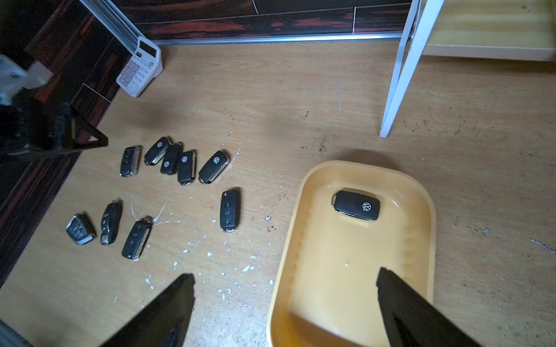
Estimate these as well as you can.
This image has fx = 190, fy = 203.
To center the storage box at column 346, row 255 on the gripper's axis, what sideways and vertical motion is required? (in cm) You'd move 9.5 centimeters right and 14.6 centimeters down.
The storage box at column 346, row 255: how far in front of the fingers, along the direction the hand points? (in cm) 14.6 centimeters in the pointing direction.
